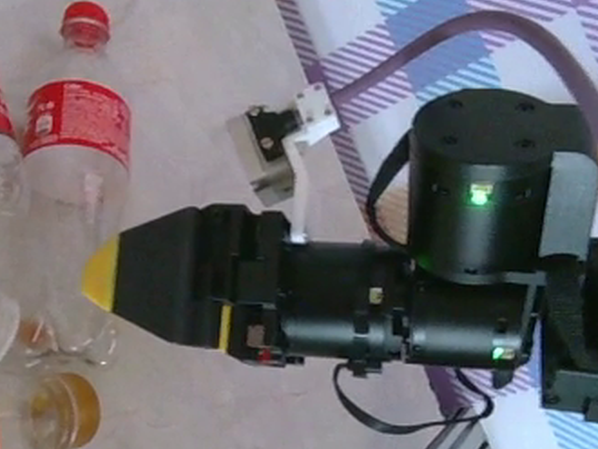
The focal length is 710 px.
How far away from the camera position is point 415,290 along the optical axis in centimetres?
31.5

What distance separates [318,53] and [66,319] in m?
0.547

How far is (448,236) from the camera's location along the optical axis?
0.935 feet

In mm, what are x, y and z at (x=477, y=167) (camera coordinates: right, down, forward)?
(64, -20, 264)

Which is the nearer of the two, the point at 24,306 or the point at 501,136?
the point at 501,136

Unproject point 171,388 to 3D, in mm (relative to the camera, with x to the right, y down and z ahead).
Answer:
(-83, 107, 453)

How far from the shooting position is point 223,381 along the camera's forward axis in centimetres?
49.6

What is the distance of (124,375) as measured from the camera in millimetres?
425

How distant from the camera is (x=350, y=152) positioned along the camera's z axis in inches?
33.77

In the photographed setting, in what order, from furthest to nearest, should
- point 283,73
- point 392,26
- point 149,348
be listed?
point 392,26, point 283,73, point 149,348

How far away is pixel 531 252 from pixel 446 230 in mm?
36

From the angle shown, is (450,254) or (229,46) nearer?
(450,254)

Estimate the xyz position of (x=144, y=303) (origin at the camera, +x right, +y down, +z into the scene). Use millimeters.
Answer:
(-67, 34, 305)

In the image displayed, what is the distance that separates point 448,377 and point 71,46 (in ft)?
1.845

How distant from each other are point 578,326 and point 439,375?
548 mm

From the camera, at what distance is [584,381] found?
0.289 metres

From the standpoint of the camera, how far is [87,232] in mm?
421

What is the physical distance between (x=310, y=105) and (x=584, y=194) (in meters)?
0.130

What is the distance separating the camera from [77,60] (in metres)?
0.483

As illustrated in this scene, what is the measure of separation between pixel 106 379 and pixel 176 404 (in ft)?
0.191

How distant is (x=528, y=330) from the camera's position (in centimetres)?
31.3

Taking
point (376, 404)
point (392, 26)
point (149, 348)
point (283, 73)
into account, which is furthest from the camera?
point (392, 26)
